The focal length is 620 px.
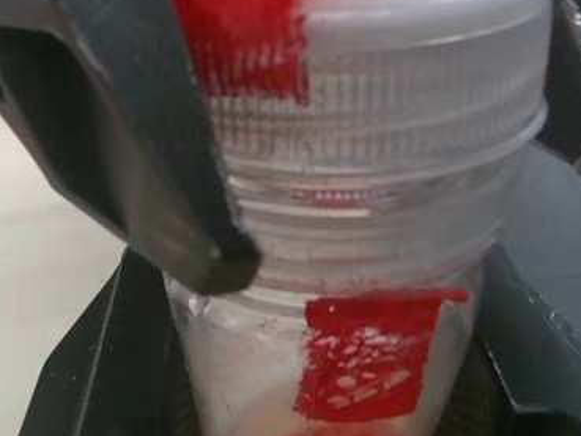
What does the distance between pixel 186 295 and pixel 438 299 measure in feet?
0.077

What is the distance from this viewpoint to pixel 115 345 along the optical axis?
62 millimetres

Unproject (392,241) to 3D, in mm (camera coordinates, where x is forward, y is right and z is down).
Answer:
(54, 9, 2)

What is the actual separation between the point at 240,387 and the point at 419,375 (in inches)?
0.66

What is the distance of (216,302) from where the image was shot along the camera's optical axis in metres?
0.058

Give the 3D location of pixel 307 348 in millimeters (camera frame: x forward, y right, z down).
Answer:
(56, 1, 11)

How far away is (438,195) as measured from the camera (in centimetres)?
5.4

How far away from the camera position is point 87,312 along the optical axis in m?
0.066

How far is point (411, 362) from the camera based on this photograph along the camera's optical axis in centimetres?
5.8

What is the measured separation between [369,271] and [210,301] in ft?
0.049

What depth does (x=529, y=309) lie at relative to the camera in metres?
0.066

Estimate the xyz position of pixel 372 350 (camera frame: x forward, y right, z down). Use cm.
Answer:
(5.6, 0.7, 1.1)

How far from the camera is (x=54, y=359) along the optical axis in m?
0.062

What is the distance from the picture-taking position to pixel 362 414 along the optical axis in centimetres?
5.9

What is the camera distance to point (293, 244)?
0.172 ft
